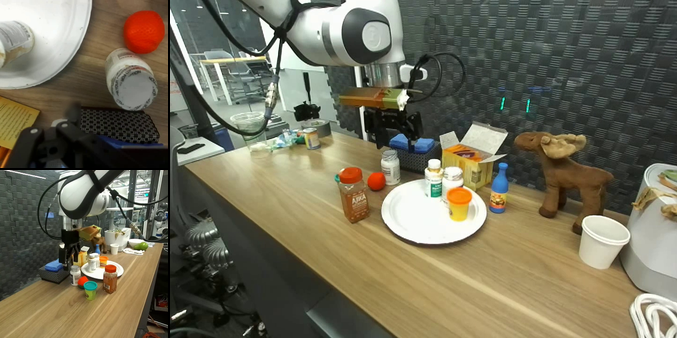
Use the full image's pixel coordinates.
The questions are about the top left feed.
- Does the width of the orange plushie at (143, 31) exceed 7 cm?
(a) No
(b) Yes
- (a)
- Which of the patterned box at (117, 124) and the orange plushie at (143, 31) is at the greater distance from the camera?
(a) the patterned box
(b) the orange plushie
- (a)
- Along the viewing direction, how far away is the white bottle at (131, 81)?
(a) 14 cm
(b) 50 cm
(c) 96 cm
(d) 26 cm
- (a)
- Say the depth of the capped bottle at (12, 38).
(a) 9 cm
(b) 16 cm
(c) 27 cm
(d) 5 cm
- (b)
